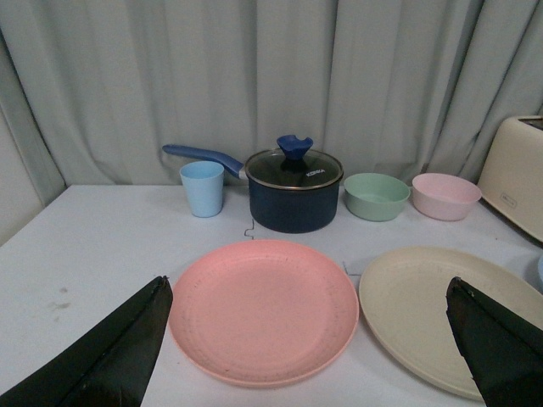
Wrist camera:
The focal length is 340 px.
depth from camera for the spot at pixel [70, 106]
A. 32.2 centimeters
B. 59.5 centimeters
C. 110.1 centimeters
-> B
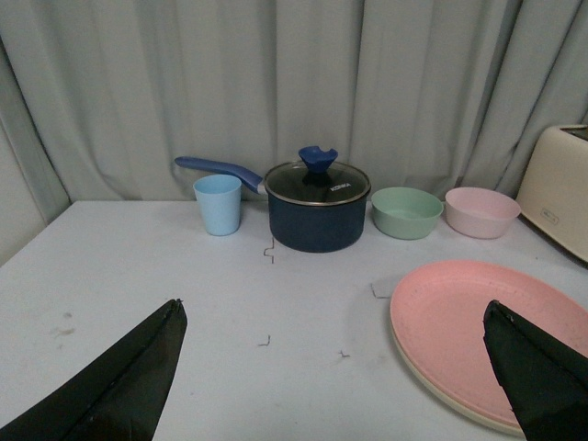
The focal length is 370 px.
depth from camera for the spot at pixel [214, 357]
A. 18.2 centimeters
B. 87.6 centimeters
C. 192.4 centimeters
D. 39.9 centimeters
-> D
